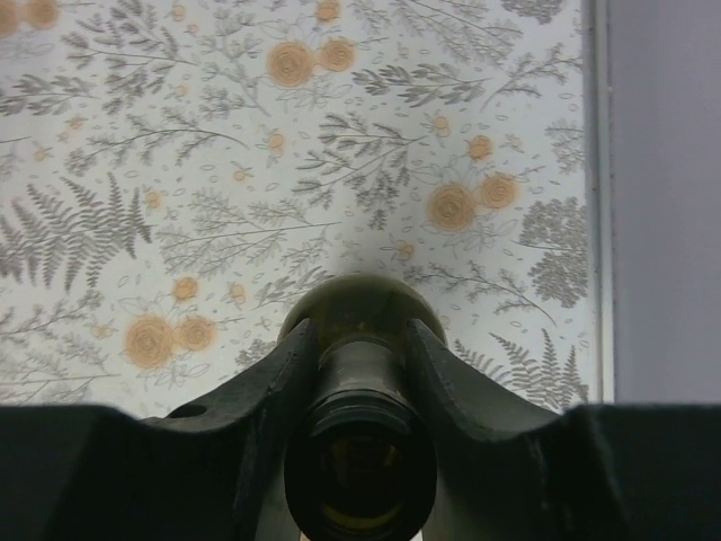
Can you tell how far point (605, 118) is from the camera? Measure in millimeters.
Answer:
Point (605, 118) sits about 368 mm away.
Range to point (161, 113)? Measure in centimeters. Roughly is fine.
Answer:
Approximately 38 cm.
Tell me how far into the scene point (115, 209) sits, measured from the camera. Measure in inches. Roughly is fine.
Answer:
That's 15 in.
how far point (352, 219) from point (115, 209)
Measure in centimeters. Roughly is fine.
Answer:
About 20 cm, straight-line.
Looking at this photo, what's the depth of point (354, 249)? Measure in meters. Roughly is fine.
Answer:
0.37 m.
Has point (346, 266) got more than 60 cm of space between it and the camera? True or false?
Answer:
false
